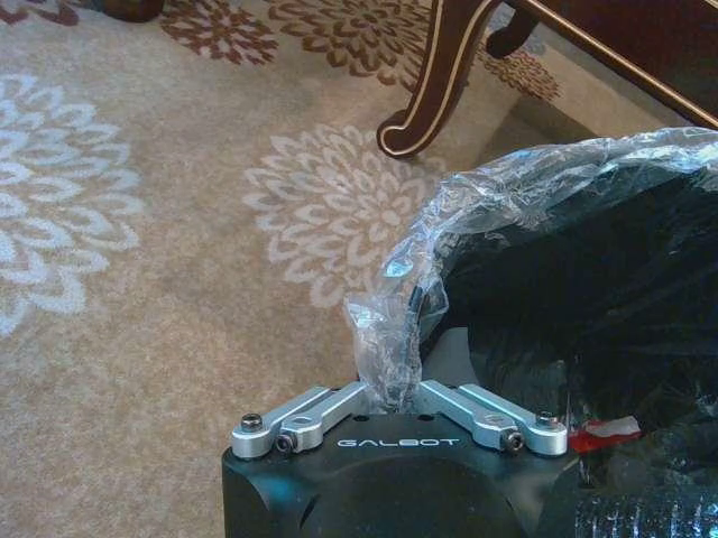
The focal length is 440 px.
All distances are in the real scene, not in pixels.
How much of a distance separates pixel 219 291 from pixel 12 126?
1.133 feet

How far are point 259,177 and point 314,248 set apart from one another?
5.68 inches

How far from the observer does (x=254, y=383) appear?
0.48m

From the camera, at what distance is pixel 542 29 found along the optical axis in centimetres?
156.3

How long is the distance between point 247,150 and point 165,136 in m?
0.12

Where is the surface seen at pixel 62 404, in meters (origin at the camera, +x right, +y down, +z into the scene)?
(-0.280, 0.118, 0.406)

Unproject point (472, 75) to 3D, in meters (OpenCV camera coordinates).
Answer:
(0.279, -0.517, 1.132)

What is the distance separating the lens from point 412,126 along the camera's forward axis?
2.473 ft

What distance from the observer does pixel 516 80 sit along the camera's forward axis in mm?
1222

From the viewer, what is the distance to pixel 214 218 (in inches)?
23.17

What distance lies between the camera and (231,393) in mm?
467

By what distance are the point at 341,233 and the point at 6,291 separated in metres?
0.40

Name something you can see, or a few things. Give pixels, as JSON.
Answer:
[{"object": "trash bin", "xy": [583, 291]}]

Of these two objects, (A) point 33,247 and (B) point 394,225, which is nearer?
(A) point 33,247

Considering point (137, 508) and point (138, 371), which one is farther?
point (138, 371)

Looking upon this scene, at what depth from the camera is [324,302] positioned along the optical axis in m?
0.58

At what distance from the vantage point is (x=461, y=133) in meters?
0.94

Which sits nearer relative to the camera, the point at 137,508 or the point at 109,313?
the point at 137,508
